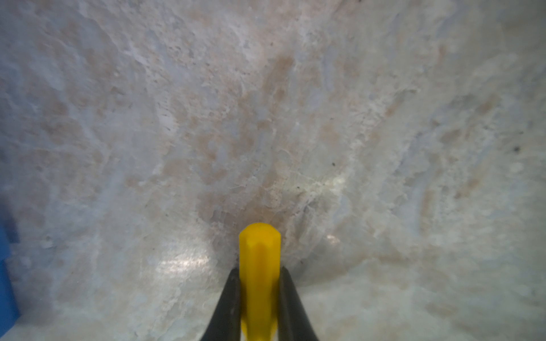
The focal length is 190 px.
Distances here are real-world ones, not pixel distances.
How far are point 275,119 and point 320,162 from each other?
27 millimetres

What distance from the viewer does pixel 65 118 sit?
0.271 ft

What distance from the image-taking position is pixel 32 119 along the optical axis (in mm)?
83

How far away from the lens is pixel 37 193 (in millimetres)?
89

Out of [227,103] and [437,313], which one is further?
[437,313]

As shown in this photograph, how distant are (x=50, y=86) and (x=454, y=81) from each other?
6.62 inches

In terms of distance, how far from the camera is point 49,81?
8.0cm

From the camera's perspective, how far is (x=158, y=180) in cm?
8.8

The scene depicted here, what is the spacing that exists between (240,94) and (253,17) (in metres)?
0.027

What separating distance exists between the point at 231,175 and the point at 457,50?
0.104 m

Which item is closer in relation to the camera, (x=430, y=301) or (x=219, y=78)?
(x=219, y=78)

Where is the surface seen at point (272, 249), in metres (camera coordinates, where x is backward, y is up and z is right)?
(-0.079, -0.031, 0.005)

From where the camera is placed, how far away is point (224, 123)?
83 millimetres

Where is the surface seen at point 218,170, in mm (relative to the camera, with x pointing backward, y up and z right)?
(-87, 0, -19)

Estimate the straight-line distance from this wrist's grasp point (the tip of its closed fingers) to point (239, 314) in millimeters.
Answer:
23

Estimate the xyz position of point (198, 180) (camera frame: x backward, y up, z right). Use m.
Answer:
(-0.088, -0.005, -0.028)

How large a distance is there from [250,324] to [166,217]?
5.9 cm

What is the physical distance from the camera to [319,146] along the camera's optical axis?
0.085 meters

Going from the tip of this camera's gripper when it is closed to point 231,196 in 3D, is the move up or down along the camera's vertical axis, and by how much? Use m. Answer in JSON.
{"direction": "up", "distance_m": 0.039}

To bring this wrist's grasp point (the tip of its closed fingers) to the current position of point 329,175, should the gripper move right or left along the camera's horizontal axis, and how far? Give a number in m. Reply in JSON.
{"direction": "right", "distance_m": 0.033}

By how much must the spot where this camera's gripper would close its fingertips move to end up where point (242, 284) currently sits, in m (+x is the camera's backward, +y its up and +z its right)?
(0.010, 0.003, -0.007)

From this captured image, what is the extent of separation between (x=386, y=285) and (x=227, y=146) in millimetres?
104

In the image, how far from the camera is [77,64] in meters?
0.078

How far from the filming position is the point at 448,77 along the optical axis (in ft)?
0.259
